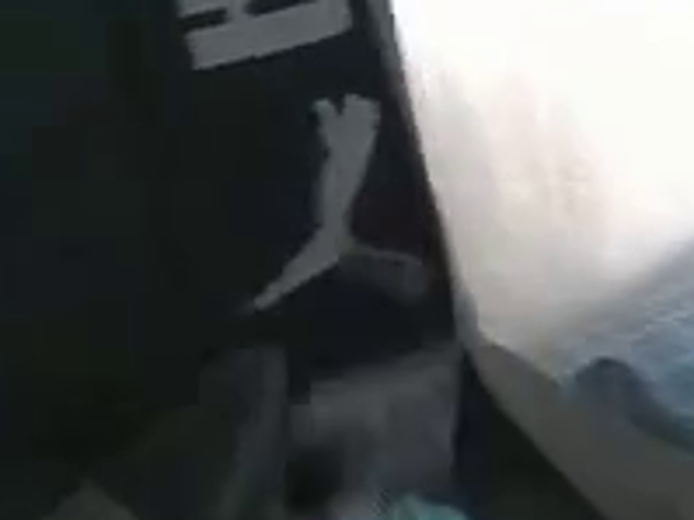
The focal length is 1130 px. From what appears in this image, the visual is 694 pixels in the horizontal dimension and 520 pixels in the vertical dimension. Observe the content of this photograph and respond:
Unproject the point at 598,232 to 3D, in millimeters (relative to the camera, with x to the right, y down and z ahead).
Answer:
(43, -5, 201)

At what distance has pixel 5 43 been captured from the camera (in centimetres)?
17.8

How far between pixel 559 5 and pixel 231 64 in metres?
0.058

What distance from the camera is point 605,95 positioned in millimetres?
198

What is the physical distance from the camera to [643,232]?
0.201m

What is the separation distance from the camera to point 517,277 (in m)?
0.200

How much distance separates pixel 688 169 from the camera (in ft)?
0.656

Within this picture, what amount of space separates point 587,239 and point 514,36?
0.123ft

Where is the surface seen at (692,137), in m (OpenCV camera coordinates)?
(0.059, -0.021, 0.199)

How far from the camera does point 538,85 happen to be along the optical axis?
19.7cm

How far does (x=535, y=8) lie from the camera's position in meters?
0.196

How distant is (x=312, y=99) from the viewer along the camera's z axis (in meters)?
0.188

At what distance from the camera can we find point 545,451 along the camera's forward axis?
0.083 m

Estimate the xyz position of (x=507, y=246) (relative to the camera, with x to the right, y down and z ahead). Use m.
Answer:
(0.027, -0.003, 0.200)
